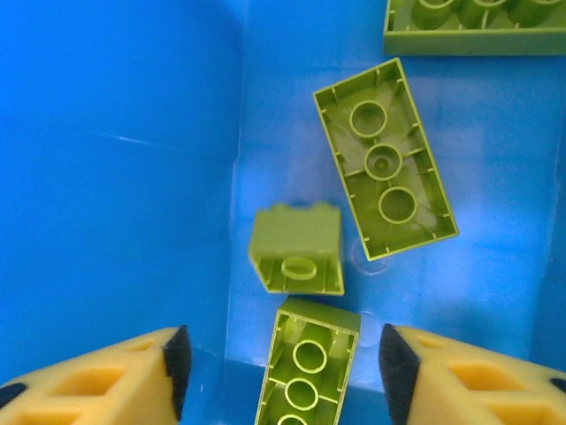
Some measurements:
Q1. To centre the blue bin @ (160,119), which direction would be counterproductive to pan, right or left?
A1. Right.

Q2. Counting pixel rows from the top of the image, which of the lime-green lego @ (376,136) or the green brick @ (294,252) has the higher row index?
A2. The green brick.

Q3. Suppose you tipped the photo onto its side so its top edge faced right. Which of the lime-green lego @ (376,136) or the green brick @ (294,252) would sit nearer the left edge?
A3. The green brick.

